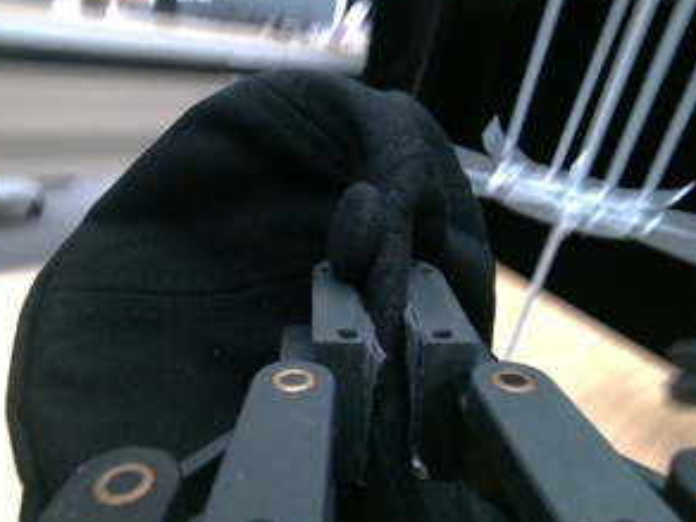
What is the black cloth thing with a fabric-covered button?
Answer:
A black cap
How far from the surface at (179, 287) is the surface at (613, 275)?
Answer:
About 32.0 in.
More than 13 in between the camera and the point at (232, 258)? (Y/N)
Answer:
N
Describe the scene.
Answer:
A dark gripper is pinching a black cloth cap in front of the camera. To the right, white rods are fastened to a pale bar with clear tape or ties against a black background. A light wood-look surface lies below, and the background is blurry.
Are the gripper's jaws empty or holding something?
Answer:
They are holding black fabric between them.
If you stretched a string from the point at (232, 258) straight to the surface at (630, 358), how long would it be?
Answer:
Estimated: 24.5 in.
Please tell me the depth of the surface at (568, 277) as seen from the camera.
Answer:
About 34.5 in from the camera.
